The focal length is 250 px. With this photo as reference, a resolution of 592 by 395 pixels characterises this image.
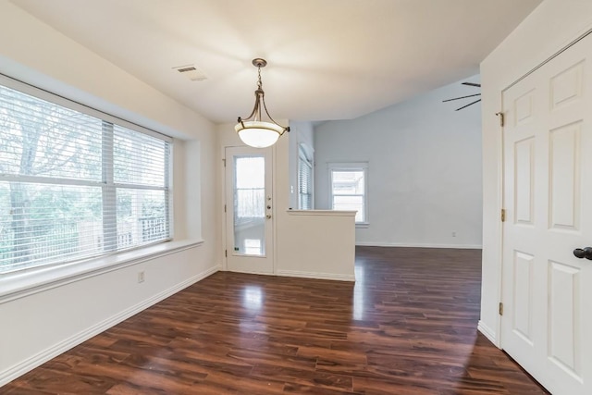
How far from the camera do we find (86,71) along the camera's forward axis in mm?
2061

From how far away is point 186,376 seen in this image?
168 cm

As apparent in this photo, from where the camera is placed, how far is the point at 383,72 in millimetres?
2457

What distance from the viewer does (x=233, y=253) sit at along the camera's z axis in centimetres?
414

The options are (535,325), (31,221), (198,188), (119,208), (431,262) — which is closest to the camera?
(535,325)

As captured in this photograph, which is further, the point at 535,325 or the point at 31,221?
the point at 31,221

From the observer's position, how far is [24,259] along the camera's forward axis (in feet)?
6.46

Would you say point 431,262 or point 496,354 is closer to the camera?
point 496,354

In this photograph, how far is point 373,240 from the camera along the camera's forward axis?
645cm

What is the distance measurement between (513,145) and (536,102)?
310 millimetres

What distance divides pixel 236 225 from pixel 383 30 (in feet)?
10.7

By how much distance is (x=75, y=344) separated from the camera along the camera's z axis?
2037mm

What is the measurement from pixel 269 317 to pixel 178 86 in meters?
2.58

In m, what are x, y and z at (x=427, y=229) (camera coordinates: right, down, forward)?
(3.20, 0.79, 6.18)

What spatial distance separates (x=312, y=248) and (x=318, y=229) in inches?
11.8

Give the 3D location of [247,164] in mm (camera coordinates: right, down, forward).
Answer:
(-775, -531, 4062)

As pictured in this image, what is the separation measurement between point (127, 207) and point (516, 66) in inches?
148

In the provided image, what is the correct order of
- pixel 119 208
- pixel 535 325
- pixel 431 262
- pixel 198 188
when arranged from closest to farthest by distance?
1. pixel 535 325
2. pixel 119 208
3. pixel 198 188
4. pixel 431 262

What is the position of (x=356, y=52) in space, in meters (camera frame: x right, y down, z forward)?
(0.50, -1.19, 2.09)

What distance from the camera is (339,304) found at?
9.25 ft

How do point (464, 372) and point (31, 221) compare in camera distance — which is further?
point (31, 221)

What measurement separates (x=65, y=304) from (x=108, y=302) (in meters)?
0.39

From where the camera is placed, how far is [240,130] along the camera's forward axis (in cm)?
210
